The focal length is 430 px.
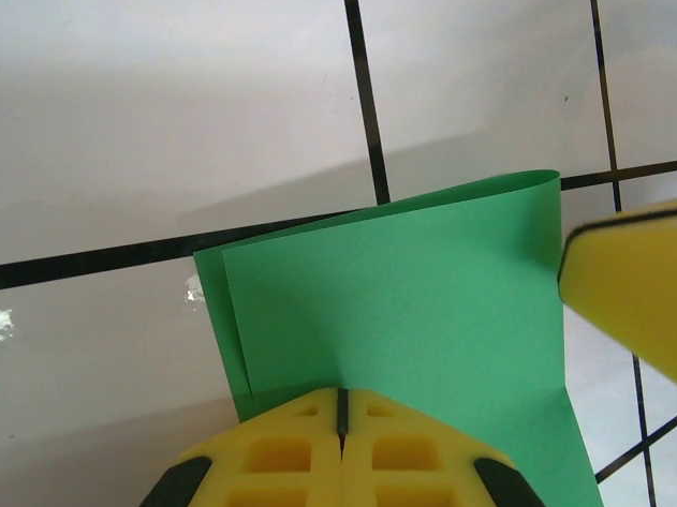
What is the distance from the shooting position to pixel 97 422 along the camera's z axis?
0.074 metres

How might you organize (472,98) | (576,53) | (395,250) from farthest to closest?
(576,53), (472,98), (395,250)

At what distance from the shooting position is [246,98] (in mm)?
88

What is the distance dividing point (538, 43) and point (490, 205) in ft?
0.207

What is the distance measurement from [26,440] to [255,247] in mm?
50

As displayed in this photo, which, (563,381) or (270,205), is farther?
(563,381)

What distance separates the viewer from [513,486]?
56 mm

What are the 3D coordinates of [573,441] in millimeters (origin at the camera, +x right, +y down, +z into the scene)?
(72, 57, 129)

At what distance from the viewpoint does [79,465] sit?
73mm

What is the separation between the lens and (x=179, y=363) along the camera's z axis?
0.081 m

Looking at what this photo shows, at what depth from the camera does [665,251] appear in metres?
0.069

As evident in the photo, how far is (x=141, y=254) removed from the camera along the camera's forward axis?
3.07 inches

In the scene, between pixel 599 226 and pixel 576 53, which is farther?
pixel 576 53

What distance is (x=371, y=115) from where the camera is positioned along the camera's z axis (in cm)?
10.2

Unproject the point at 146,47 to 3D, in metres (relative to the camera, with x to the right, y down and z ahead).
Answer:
(-0.036, -0.039, 0.079)

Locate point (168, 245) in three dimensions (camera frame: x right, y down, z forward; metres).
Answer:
(-0.032, -0.001, 0.080)

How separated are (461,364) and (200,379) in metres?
0.065

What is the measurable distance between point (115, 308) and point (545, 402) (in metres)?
0.117

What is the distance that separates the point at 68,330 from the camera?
0.072 metres

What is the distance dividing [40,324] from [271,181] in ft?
0.162

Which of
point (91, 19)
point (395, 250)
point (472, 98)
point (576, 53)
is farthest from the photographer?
point (576, 53)
